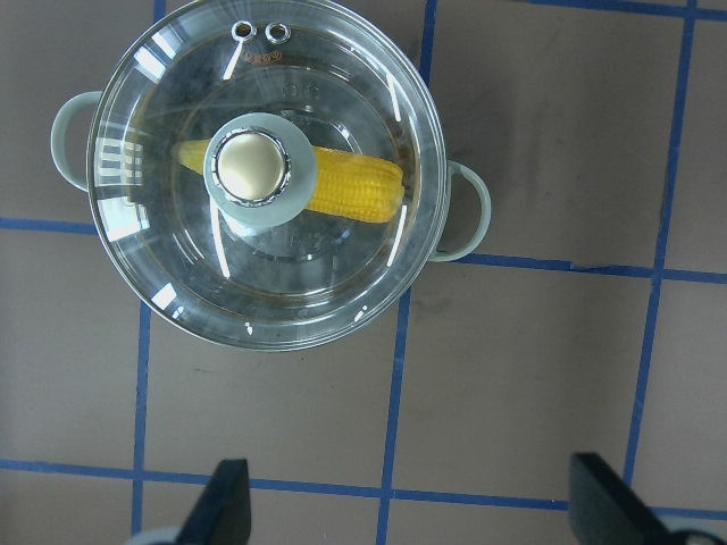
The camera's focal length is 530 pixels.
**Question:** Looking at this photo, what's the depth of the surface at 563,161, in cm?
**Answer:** The photo places the surface at 563,161 at a depth of 48.6 cm.

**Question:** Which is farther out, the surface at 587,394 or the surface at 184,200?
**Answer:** In this photo, of the surface at 587,394 and the surface at 184,200, the more distant one is the surface at 587,394.

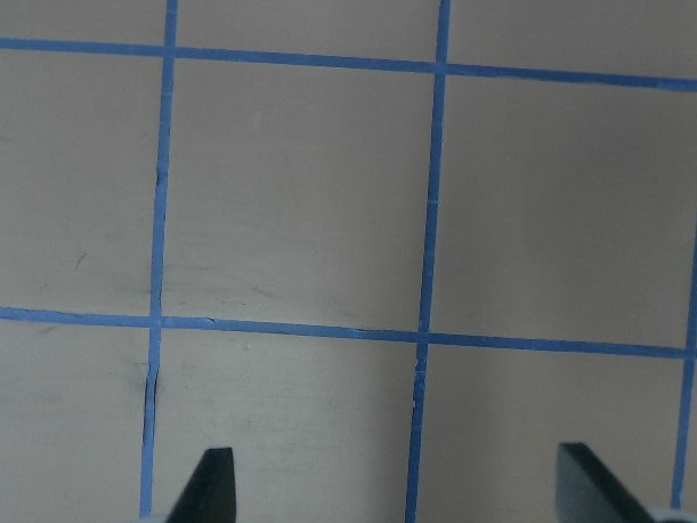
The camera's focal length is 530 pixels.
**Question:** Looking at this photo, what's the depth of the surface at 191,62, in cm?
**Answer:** The photo places the surface at 191,62 at a depth of 46.7 cm.

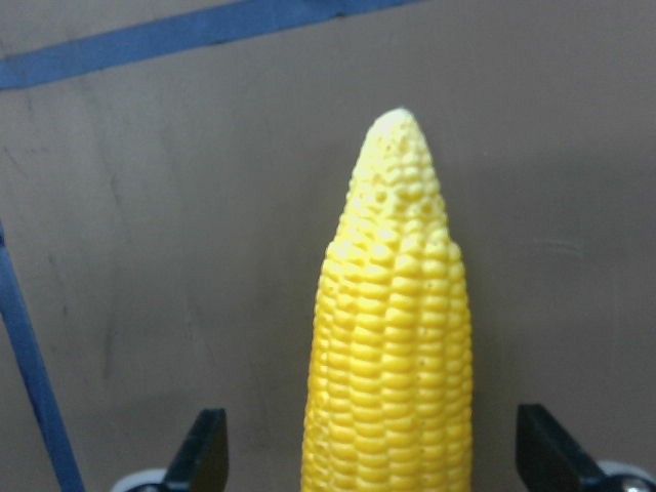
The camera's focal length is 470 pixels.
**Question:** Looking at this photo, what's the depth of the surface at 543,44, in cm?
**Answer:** The photo places the surface at 543,44 at a depth of 13.4 cm.

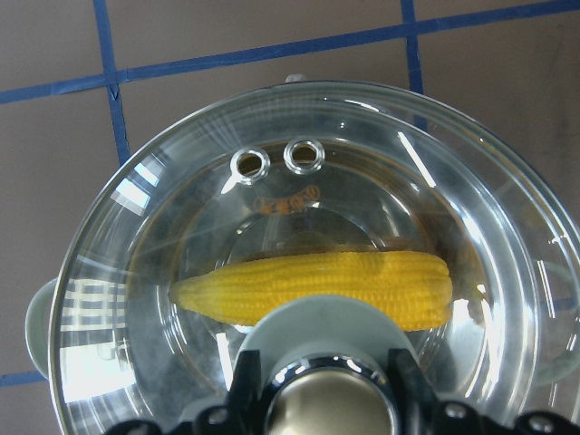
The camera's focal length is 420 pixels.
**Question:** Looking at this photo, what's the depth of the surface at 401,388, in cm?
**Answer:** The photo places the surface at 401,388 at a depth of 13.6 cm.

